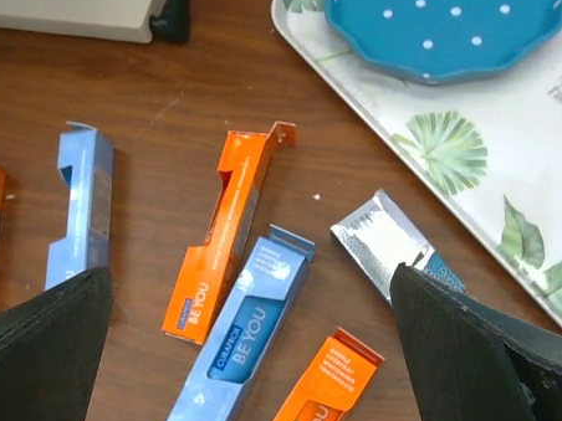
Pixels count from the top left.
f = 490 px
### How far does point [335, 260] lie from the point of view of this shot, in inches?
approximately 14.6in

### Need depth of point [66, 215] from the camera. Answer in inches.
approximately 16.3in

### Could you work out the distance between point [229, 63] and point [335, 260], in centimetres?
approximately 20.2cm

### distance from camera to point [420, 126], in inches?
approximately 15.2in

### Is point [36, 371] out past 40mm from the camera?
yes

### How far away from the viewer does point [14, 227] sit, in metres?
approximately 0.418m

